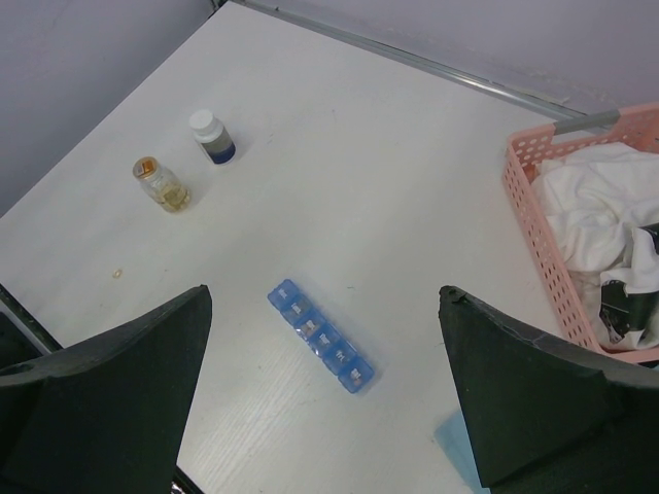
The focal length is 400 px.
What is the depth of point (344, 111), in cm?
67.6
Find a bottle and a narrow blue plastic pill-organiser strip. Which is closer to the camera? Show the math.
Bottle: pixel (209, 131), depth ~ 60.6 cm
Narrow blue plastic pill-organiser strip: pixel (327, 344), depth ~ 49.6 cm
Compare the depths: 49.6 < 60.6
Closer: narrow blue plastic pill-organiser strip
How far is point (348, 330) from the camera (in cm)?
52.2
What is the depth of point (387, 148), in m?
0.63
